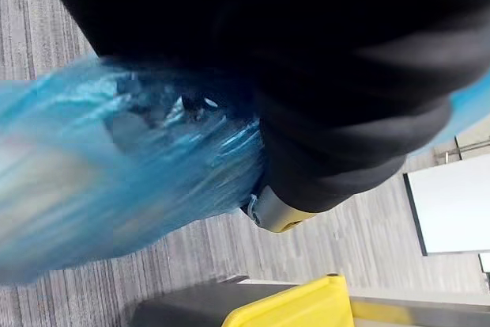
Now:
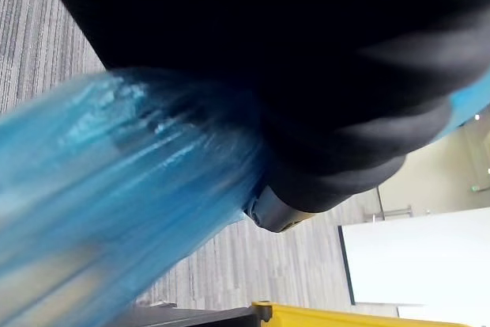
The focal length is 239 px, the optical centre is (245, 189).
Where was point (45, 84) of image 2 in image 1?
hidden
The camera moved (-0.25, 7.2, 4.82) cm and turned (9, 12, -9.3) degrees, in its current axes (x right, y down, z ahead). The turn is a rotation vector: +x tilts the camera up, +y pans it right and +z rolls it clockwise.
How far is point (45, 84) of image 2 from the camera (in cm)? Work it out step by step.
In image 1: hidden, so can't triangulate
Estimated depth: about 57.5 cm
